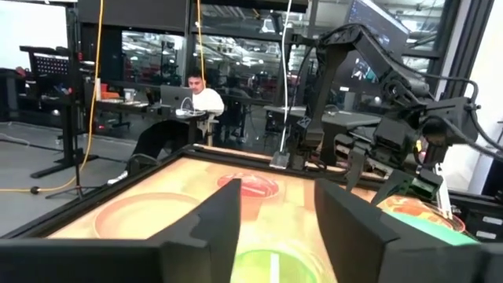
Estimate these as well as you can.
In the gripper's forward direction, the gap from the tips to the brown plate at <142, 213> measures 0.307 m.
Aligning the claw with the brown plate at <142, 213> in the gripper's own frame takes 0.221 m left and 0.230 m down.
